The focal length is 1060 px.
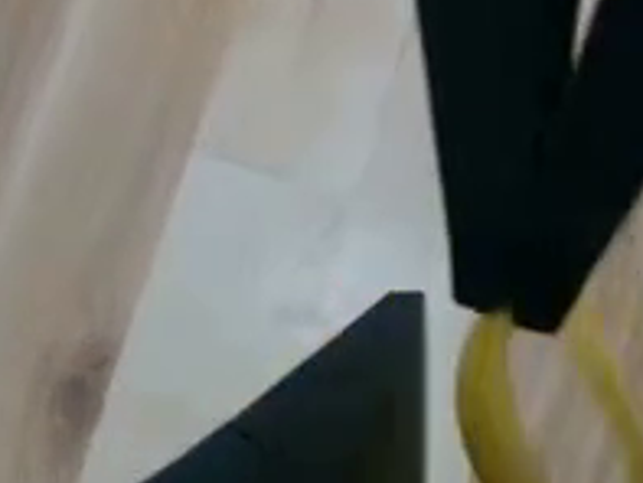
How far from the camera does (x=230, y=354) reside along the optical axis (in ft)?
0.825

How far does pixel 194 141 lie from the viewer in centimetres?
26.2

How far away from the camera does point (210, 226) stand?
0.257 metres

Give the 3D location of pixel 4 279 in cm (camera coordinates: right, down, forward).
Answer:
(-7.6, 0.8, 27.2)

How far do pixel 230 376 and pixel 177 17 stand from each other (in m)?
0.090

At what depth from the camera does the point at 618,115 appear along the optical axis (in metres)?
0.075

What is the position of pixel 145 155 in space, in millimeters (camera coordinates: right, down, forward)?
(-42, -22, 265)

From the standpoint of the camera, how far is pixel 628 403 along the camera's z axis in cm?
22.2

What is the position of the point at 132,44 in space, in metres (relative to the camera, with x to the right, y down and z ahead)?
(-0.047, -0.050, 0.271)

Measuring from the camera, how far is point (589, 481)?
0.730 ft

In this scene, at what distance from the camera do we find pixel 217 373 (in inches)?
9.92

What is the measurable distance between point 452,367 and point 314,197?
0.167ft

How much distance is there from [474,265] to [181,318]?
178 mm

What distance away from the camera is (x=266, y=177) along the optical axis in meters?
0.255

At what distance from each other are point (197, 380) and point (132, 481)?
0.027 meters

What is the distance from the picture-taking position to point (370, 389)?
8.2cm
